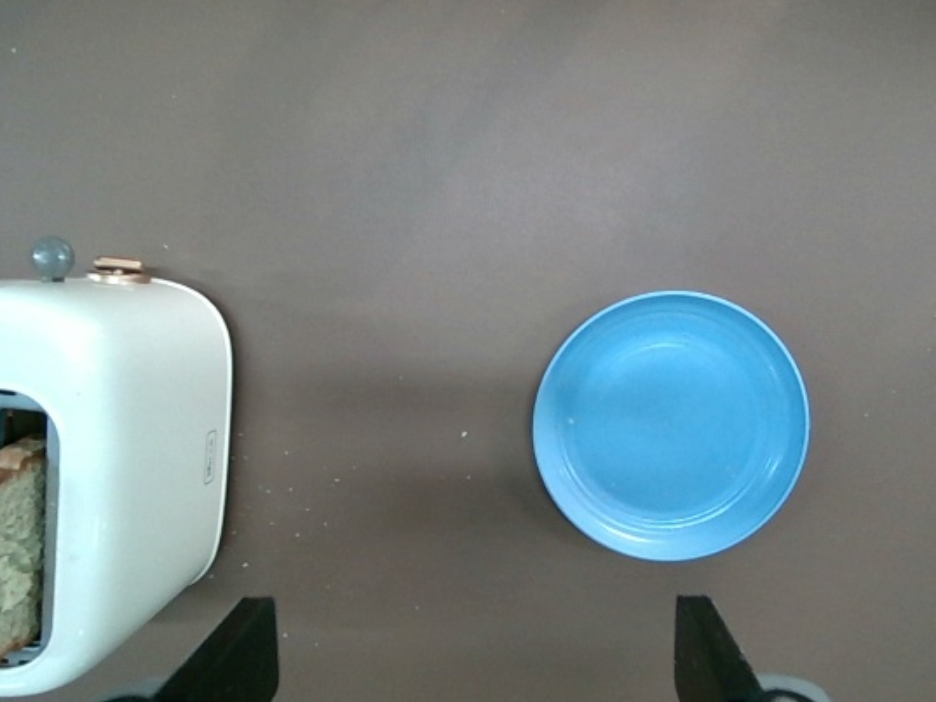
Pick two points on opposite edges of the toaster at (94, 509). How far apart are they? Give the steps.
True span ≈ 24.0 cm
Edges: (94, 267), (94, 664)
Apparent span = 664 - 267 = 397 px
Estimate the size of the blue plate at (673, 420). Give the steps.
True span ≈ 19.7 cm
Edges: (574, 523), (767, 330)
Apparent span = √((767 - 574)² + (523 - 330)²) = 273 px
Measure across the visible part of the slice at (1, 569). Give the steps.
True span ≈ 10.7 cm
Edges: (1, 450), (1, 659)
Apparent span = 659 - 450 = 209 px
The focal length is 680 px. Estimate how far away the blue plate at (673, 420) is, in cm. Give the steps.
Distance = focal length × true span / apparent span = 680 × 19.7 / 273 = 49.1 cm
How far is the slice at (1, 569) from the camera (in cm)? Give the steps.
Distance = focal length × true span / apparent span = 680 × 10.7 / 209 = 34.8 cm
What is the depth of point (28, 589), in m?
0.35
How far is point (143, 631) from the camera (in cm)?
52.6
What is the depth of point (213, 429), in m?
0.47
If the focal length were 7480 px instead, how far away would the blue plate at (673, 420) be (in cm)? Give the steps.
Distance = focal length × true span / apparent span = 7480 × 19.7 / 273 = 539.8 cm
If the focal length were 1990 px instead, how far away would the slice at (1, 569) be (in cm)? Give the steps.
Distance = focal length × true span / apparent span = 1990 × 10.7 / 209 = 101.9 cm
